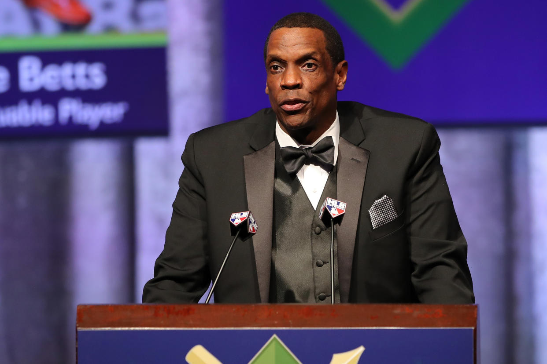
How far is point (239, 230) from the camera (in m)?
8.341
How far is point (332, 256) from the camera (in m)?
8.292
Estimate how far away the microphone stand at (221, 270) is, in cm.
829.8
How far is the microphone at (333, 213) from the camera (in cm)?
834.4
